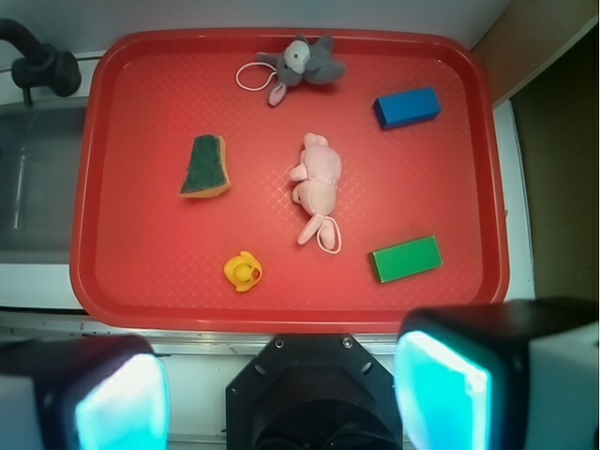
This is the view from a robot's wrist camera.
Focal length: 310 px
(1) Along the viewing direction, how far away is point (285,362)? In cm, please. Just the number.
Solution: 26.7
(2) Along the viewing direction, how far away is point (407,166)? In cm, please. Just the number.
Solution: 30.6
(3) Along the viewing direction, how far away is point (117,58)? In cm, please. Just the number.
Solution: 30.5
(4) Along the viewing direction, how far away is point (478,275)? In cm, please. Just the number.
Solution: 29.5
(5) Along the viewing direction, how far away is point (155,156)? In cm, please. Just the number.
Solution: 30.3
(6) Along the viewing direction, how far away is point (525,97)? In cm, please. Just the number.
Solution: 29.9
